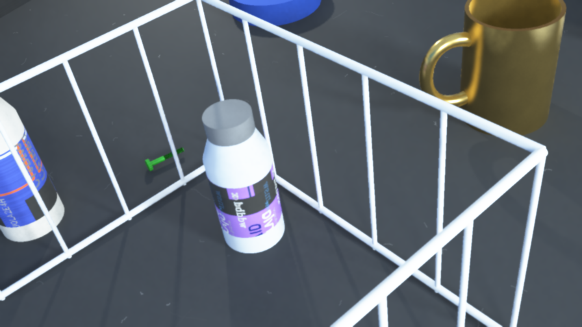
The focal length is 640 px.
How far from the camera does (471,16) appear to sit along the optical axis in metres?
0.448

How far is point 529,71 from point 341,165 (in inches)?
5.89

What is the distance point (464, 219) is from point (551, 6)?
0.287 metres

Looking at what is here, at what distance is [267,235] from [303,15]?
320 millimetres

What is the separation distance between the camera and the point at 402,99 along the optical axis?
0.538 m

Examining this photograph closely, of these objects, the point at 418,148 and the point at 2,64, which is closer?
the point at 418,148

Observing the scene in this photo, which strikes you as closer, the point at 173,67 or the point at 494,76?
the point at 494,76

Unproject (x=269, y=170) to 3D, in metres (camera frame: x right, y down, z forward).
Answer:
(-0.013, 0.004, 0.398)

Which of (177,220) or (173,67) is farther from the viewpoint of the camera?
(173,67)

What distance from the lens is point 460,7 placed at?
0.645 metres

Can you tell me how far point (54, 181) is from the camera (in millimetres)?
513

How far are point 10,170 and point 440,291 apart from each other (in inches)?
11.40

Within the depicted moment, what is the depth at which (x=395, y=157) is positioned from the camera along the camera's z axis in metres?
0.482

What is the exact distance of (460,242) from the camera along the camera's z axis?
41.2 centimetres

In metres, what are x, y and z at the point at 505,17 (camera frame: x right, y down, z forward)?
(0.165, -0.113, 0.490)

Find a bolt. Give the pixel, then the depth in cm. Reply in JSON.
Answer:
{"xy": [161, 159], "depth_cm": 50.7}

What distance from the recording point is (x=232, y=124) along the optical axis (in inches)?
14.56

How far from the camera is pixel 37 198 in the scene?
0.408 m

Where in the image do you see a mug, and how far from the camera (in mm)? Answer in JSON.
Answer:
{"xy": [503, 61], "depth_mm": 444}

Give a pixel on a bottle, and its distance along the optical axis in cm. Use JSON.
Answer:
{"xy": [241, 178], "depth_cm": 38.4}
